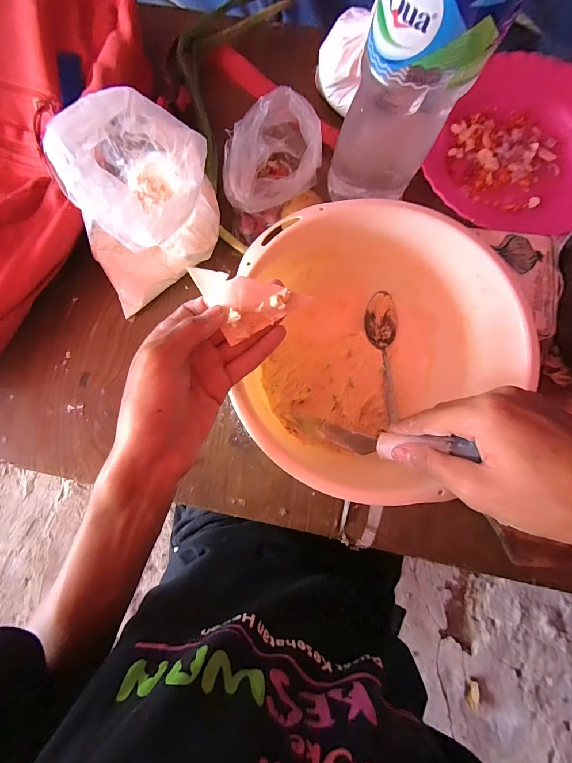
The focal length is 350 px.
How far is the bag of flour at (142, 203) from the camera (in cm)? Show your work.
Edge pixels: (89, 93), (177, 281)
True size ≈ 19.8 cm
Apparent size = sqrt((177 - 89)^2 + (281 - 93)^2) = 208 px
Depth = focal length * true size / apparent size = 350 * 19.8 / 208 = 33.3 cm
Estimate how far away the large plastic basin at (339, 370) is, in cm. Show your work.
Edge pixels: (231, 389), (536, 389)
True size ≈ 28.5 cm
Apparent size = 536 - 231 = 305 px
Depth = focal length * true size / apparent size = 350 * 28.5 / 305 = 32.7 cm
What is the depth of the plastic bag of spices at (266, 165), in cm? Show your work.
Edge pixels: (272, 89), (271, 225)
True size ≈ 13.9 cm
Apparent size = sqrt((272 - 271)^2 + (225 - 89)^2) = 136 px
Depth = focal length * true size / apparent size = 350 * 13.9 / 136 = 35.8 cm
